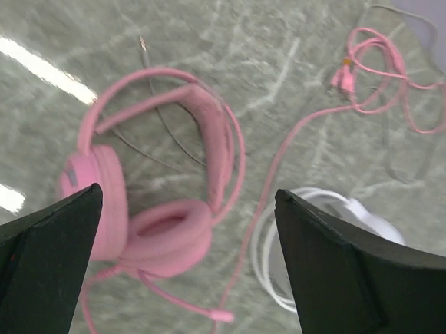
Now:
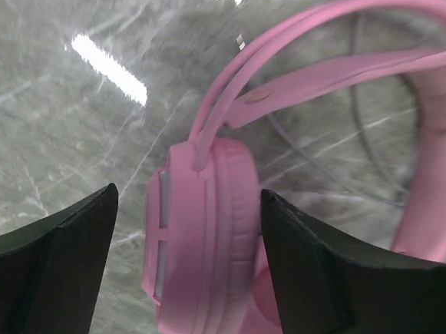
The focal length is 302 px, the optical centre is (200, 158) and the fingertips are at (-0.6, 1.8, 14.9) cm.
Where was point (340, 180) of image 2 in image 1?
[173, 166]
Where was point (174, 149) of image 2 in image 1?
[70, 156]
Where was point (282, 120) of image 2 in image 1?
[129, 138]
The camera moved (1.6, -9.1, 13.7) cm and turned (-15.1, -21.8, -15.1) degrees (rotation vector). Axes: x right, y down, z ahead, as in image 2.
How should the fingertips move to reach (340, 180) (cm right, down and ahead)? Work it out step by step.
Same point in image 1: (173, 166)
Lens distortion: small
Corrected for the turn = (173, 166) rotated by (15.1, 21.8, 15.1) degrees = (301, 92)
Disparity in y = 92 − 180 = -88 px
Pixels from centre = 92 − 158 = -66 px
Depth = (focal length × move down − pixels from centre × move ahead) ÷ disparity = (302 × (-9.1) − (-66) × 13.7) ÷ (-88) = (-2748.2 − (-904.2)) ÷ (-88) = -1844 ÷ (-88) = 21.0 cm
Right of the camera ≈ 9.9 cm
Down from the camera ≈ 1.5 cm
Offset = (right, down, depth) − fingertips = (9.9, 1.5, 21.0) − (-0.6, 1.8, 14.9) = (10.5, -0.3, 6.1) cm
Is that point where the fingertips would close? no
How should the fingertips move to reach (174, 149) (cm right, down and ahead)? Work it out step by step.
Same point in image 1: (70, 156)
Lens distortion: small
Corrected for the turn = (70, 156) rotated by (15.1, 21.8, 15.1) degrees = (204, 59)
Disparity in y = 59 − 149 = -90 px
Pixels from centre = 59 − 158 = -99 px
Depth = (focal length × move down − pixels from centre × move ahead) ÷ disparity = (302 × (-9.1) − (-99) × 13.7) ÷ (-90) = (-2748.2 − (-1356.3)) ÷ (-90) = -1391.9 ÷ (-90) = 15.5 cm
Right of the camera = (x − centre x) × depth ÷ focal length = (174 − 200) × 15.5 ÷ 302 = -1.3 cm
Down from the camera = (y − centre y) × depth ÷ focal length = (149 − 158) × 15.5 ÷ 302 = -0.5 cm
Offset = (right, down, depth) − fingertips = (-1.3, -0.5, 15.5) − (-0.6, 1.8, 14.9) = (-0.7, -2.3, 0.6) cm
Is that point where the fingertips would close? no
